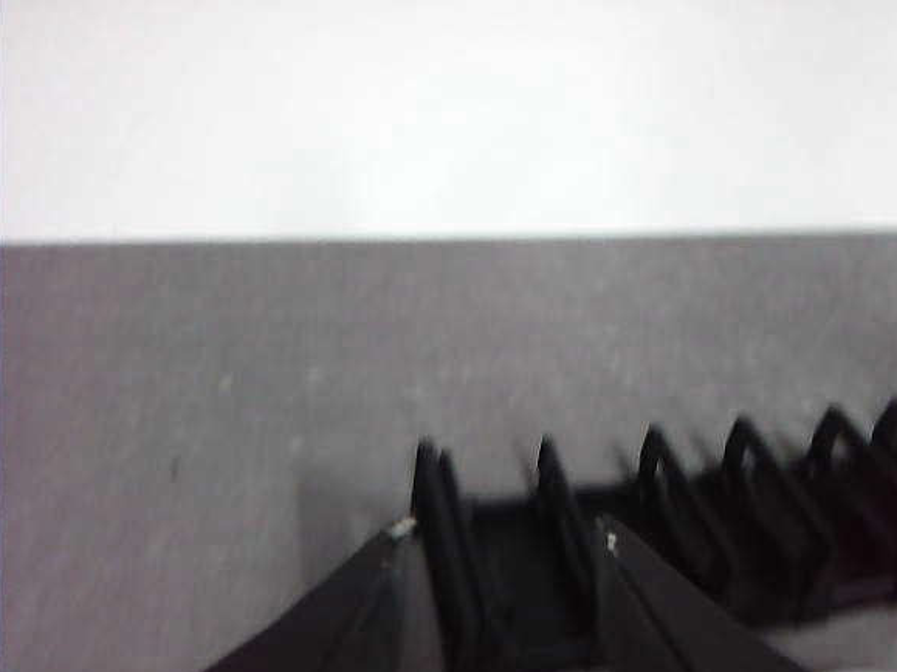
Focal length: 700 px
L/R offset to the black rack at pixel (693, 513) from the tips (metres)? Roughly is fine. Return JSON. Count right as positive. -> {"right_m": 0.11}
how far forward along the gripper's axis is the black rack at pixel (693, 513) relative to the finger tips
Answer in metres. Roughly is fine. Return JSON. -> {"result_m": 0.25}
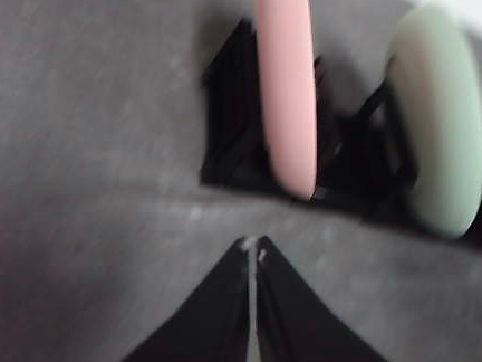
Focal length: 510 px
L/R offset to the pink plate at pixel (286, 65) from the tips (metres)? Roughly is fine. Return JSON. Positive means right. -> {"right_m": 0.02}
how far forward along the gripper's axis is the pink plate at pixel (286, 65) relative to the finger tips
Answer in metres. Roughly is fine. Return JSON. -> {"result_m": 0.18}
